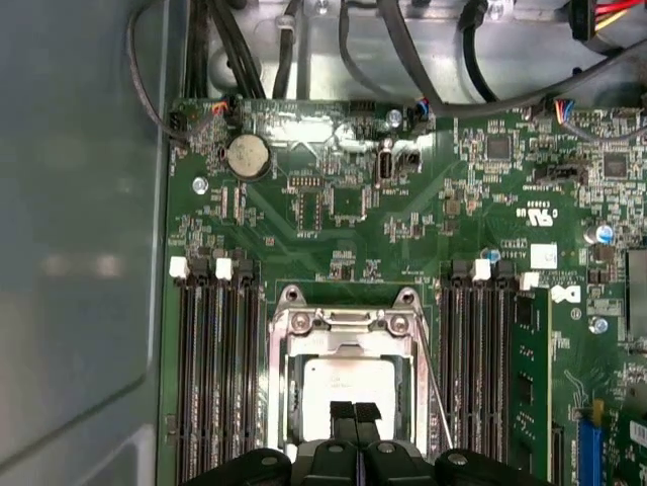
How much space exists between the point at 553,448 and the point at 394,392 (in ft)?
0.250

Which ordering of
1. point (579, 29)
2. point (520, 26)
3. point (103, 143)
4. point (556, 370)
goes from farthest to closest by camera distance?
point (520, 26), point (556, 370), point (579, 29), point (103, 143)

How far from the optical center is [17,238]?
0.104 metres

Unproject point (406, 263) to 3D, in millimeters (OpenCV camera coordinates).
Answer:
(40, 7, 194)

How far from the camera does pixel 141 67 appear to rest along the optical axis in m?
0.171

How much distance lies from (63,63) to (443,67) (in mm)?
176

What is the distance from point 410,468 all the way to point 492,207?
0.139m

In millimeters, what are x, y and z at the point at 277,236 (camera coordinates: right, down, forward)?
(-22, -6, 195)

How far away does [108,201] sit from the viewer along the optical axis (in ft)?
0.487

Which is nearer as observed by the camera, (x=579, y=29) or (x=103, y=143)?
(x=103, y=143)

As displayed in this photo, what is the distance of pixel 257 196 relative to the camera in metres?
0.196

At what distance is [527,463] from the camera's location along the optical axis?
17.0cm

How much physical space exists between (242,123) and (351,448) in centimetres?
15.5

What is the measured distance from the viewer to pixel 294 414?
18.8 cm

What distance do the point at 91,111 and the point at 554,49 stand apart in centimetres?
22.7

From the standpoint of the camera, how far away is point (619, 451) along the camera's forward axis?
0.168 meters

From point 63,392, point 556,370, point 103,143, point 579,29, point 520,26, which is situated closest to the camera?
point 63,392

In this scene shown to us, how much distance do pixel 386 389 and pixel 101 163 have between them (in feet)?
0.494

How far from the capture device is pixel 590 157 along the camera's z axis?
19.6 centimetres

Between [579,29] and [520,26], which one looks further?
[520,26]

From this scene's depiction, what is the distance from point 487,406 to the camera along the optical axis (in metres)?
0.188

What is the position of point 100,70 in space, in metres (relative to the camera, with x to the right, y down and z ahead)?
(-0.080, -0.063, 0.141)

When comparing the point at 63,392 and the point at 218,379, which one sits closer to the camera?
the point at 63,392
